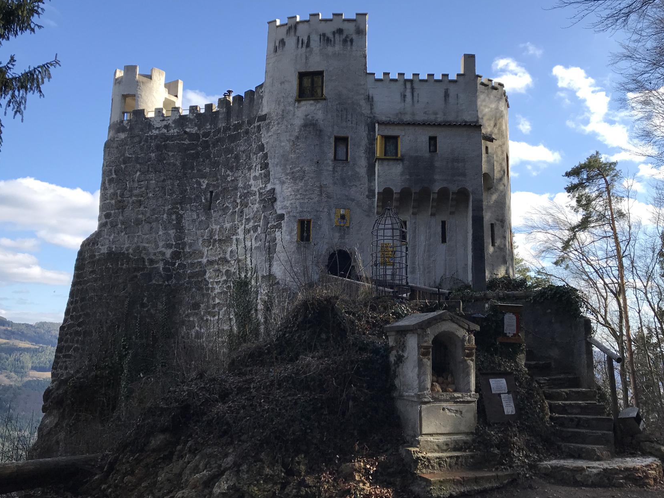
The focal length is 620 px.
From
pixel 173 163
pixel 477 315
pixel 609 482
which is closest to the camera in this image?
pixel 609 482

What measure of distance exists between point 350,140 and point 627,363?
1532cm

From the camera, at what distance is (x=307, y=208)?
20866 mm

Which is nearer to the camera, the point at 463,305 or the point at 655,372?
the point at 463,305

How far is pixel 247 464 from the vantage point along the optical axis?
9.71 meters

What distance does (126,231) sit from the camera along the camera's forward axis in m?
24.9

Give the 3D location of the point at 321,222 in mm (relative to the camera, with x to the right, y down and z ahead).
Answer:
(-360, -900, 20716)

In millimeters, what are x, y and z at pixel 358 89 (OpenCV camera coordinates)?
(951, -5639, 21716)

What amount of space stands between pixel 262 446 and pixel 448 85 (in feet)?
51.4

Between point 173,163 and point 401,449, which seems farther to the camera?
point 173,163

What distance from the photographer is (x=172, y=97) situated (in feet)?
91.4

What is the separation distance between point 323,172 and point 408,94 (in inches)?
164

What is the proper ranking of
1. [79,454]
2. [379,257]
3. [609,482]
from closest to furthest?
1. [609,482]
2. [79,454]
3. [379,257]

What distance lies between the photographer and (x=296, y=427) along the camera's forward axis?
33.0ft

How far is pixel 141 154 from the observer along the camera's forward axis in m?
25.2

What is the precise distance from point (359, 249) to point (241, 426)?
10.9 meters

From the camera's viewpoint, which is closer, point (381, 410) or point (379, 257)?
point (381, 410)

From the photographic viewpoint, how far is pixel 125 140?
2555cm

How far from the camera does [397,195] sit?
68.1 ft

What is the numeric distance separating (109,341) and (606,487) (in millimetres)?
18657

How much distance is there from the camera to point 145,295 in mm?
23936

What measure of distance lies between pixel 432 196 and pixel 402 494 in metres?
13.1

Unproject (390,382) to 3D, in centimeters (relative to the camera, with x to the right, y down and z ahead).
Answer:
(102, 232, 1077)
